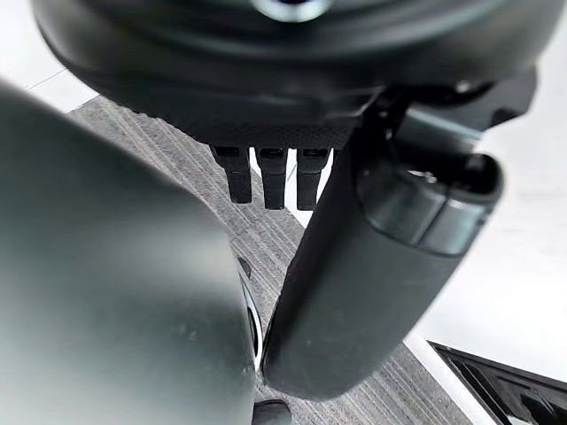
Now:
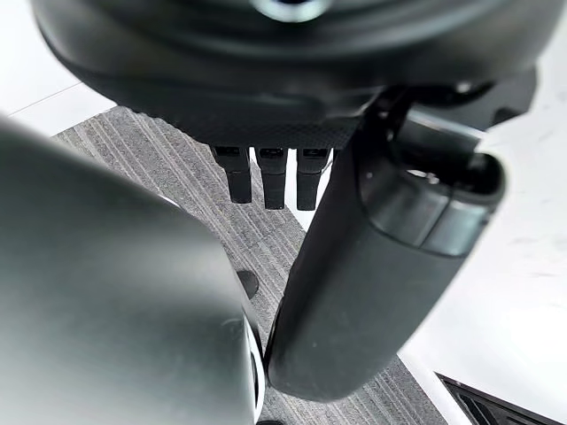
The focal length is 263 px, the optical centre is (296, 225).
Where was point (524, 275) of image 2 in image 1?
[500, 235]
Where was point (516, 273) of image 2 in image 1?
[491, 234]
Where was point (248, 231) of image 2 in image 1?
[236, 219]
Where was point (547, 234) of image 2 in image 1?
[518, 191]
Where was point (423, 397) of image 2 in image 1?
[418, 365]
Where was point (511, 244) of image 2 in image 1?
hidden
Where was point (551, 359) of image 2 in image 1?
[532, 315]
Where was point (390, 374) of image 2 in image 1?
hidden
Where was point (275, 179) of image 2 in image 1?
on the gripper
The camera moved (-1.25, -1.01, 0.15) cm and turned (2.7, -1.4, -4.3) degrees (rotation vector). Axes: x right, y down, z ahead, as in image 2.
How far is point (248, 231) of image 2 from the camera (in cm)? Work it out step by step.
In image 1: (236, 219)
Lens distortion: small
With the camera's turn undone = (236, 219) rotated by (-2.7, 1.4, 4.3) degrees = (243, 227)
Shift in x = 243 − 248 = -5 px, too small to triangulate
Estimated depth ≈ 62.4 cm
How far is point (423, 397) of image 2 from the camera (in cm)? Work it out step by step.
In image 1: (418, 365)
Lens distortion: small
With the camera's turn undone = (418, 365) rotated by (-2.7, 1.4, 4.3) degrees = (418, 393)
Shift in x = 418 − 423 = -5 px, too small to triangulate
Estimated depth ≈ 60.4 cm
